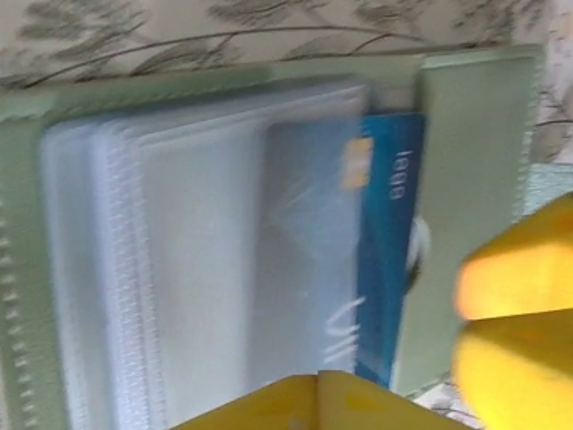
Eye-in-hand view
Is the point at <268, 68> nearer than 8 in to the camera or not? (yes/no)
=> yes
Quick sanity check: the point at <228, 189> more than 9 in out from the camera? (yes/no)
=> no
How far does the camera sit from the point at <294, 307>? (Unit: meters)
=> About 0.125 m from the camera.
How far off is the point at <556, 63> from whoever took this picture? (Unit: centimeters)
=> Maybe 20.0 cm.
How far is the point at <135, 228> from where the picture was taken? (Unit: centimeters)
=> Somewhere near 9.8 cm.
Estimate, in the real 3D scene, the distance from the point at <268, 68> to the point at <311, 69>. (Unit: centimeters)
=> 1.2 cm
